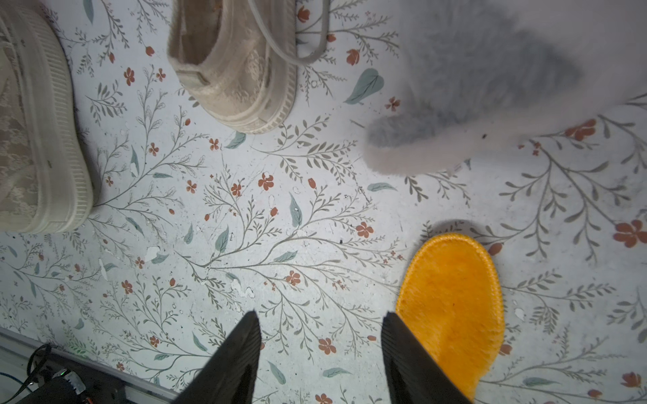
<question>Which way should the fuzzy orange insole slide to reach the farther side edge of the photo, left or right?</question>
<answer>left</answer>
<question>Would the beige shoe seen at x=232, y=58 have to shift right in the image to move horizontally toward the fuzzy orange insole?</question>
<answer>yes</answer>
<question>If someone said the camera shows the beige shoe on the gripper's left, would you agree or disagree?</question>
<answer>agree</answer>
